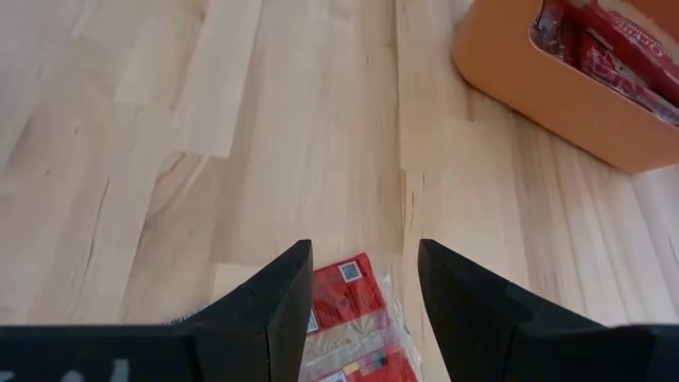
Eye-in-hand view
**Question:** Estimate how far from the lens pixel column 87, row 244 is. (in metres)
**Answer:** approximately 0.215 metres

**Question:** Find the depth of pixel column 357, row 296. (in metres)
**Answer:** approximately 0.238 metres

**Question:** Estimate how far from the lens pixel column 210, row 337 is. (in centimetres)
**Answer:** approximately 3.8 centimetres

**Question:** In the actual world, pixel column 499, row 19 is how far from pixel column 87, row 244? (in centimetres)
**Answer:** approximately 34.6 centimetres

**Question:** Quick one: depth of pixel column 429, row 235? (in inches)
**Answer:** approximately 10.8 inches

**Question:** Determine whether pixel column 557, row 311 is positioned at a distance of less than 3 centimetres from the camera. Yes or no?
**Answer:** no

